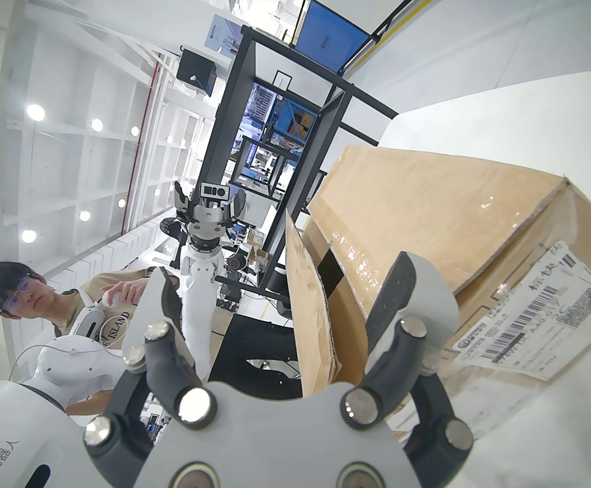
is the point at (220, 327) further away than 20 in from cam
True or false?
true
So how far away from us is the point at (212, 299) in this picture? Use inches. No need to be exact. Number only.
22
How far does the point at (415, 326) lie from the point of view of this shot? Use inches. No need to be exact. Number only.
3
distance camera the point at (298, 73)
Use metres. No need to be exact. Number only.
3.29
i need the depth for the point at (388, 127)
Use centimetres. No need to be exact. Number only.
56
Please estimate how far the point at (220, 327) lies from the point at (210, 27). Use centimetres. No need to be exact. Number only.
435
